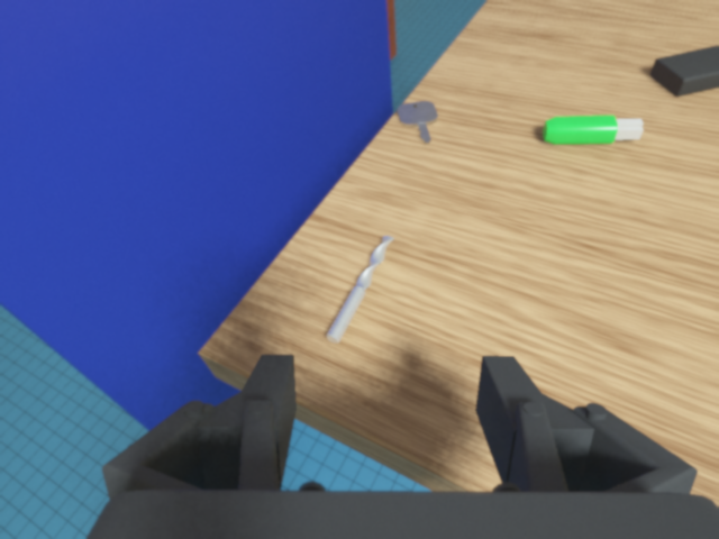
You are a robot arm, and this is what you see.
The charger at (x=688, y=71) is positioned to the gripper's right.
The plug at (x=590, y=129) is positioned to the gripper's right.
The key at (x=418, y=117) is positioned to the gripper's right.
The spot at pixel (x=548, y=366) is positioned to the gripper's right.
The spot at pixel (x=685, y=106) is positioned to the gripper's right.
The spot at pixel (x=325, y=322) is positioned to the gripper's left.
